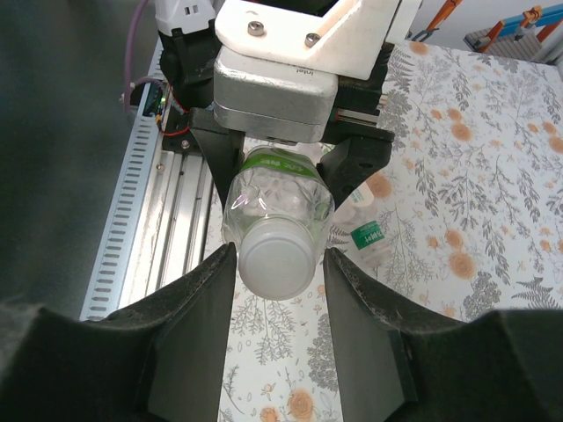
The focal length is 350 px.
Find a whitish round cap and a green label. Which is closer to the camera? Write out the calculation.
Whitish round cap: pixel (276, 257), depth ≈ 13.8 cm
Green label: pixel (366, 235), depth ≈ 46.7 cm
Depths: 13.8 < 46.7
Answer: whitish round cap
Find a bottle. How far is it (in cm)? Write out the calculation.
Position in the image: (280, 202)
Edges: (225, 210), (325, 238)
Size in pixels = √((325 − 225)² + (238 − 210)²) = 104 px
Real size ≈ 5.2 cm
Depth = focal length × real size ÷ size in pixels = 350 × 5.2 ÷ 104 = 17.5 cm
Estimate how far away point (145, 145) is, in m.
0.521
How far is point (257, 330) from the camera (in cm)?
43.3
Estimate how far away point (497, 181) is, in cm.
59.7
